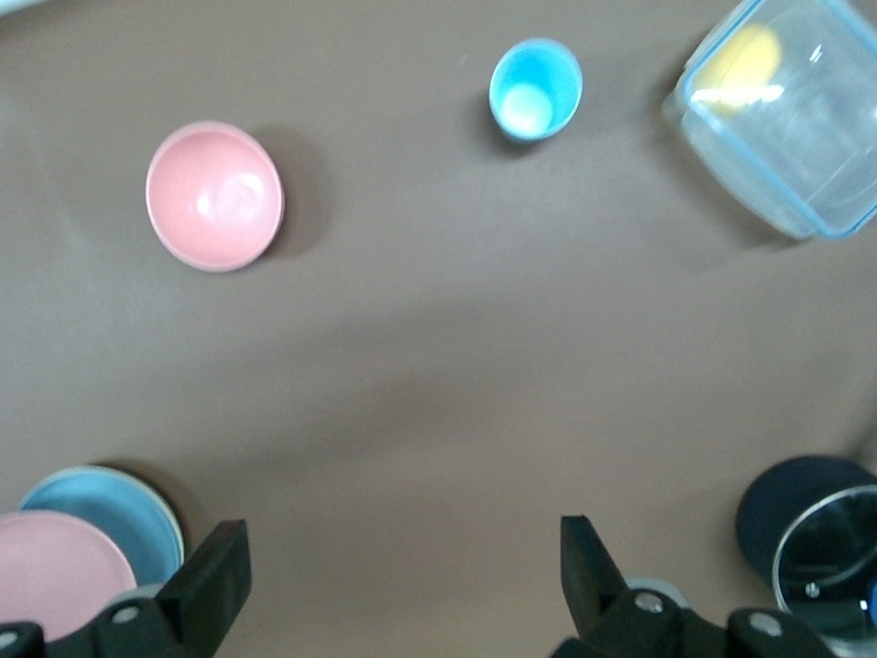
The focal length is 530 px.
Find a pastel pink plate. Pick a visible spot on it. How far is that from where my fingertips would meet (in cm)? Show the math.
Where the fingertips would meet: at (406, 524), depth ≈ 16.4 cm
Pastel pink plate: at (214, 192), depth ≈ 54.2 cm
Ahead = object depth - fingertip depth = 54.2 - 16.4 = 37.8 cm
Right of the fingertips ≈ -22.3 cm
Down from the fingertips ≈ -20.2 cm
Straight-line distance = sqrt(ahead^2 + right^2 + down^2) = sqrt(37.8^2 + (-22.3)^2 + (-20.2)^2) = 48.3 cm
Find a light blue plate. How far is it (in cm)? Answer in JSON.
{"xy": [104, 496], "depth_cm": 59.7}
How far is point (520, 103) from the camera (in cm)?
51.9
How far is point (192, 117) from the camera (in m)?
0.548
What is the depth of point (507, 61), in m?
0.461
